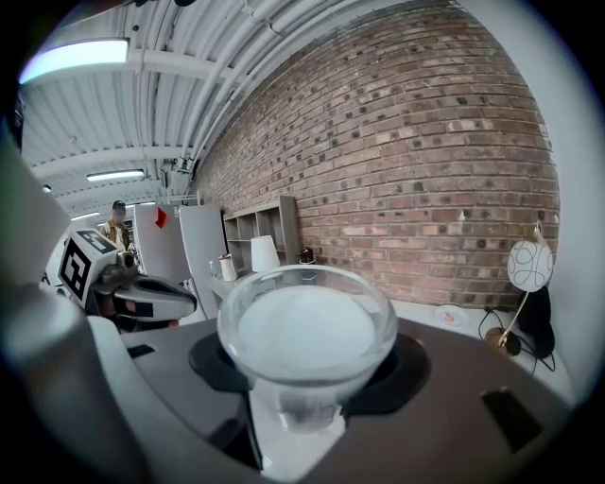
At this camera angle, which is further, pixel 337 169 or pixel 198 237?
pixel 198 237

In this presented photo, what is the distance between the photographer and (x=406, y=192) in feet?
1.65

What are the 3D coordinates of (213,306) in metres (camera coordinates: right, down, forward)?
(-1.159, 0.847, 1.542)

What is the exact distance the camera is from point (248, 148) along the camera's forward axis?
1164 mm

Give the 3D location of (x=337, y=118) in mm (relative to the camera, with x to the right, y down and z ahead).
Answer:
(175, -637, 606)

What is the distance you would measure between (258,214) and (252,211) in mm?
58

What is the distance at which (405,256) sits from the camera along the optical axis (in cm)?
54.9

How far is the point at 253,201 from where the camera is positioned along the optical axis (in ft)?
4.02

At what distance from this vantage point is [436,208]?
436mm

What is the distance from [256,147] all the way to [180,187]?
3822mm

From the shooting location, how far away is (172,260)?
1.25m

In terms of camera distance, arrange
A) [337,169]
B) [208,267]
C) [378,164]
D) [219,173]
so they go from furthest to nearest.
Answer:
[219,173] > [208,267] > [337,169] > [378,164]

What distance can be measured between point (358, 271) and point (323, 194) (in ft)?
1.50

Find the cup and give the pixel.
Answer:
(306, 340)

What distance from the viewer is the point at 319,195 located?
2.561 ft

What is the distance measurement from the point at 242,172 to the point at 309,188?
885mm

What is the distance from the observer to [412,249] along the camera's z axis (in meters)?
0.52

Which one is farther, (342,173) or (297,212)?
(297,212)
